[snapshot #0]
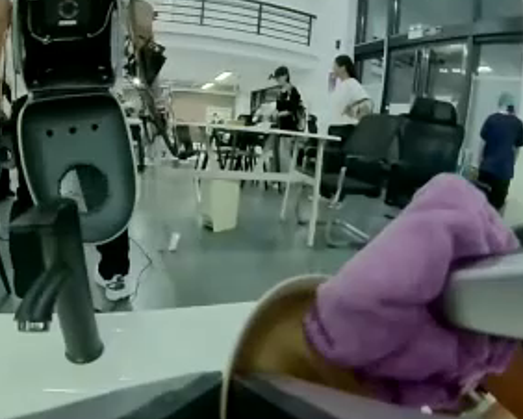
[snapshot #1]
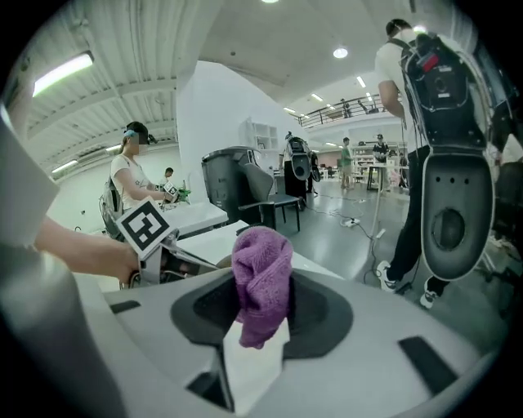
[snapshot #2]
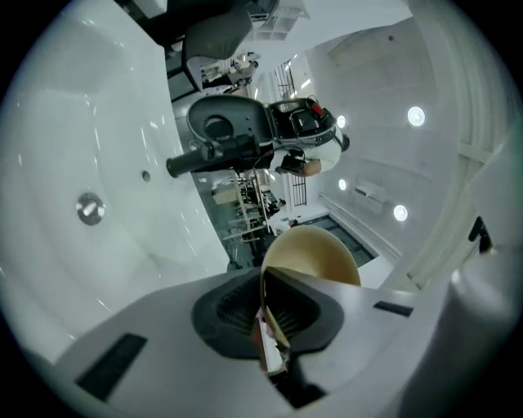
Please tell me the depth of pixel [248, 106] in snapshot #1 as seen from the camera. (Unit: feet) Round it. 7
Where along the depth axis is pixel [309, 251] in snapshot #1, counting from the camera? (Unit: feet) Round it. 3
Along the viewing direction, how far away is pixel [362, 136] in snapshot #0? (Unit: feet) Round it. 7
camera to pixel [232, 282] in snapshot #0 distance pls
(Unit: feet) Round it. 4
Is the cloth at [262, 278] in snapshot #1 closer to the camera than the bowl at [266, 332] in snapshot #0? yes
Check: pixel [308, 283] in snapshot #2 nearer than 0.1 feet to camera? no
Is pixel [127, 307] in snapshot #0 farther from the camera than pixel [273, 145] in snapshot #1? no
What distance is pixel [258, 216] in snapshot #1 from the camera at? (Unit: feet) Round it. 5
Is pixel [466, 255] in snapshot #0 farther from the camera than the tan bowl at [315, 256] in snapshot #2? no
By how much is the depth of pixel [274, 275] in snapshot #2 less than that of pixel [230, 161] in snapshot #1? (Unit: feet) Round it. 4
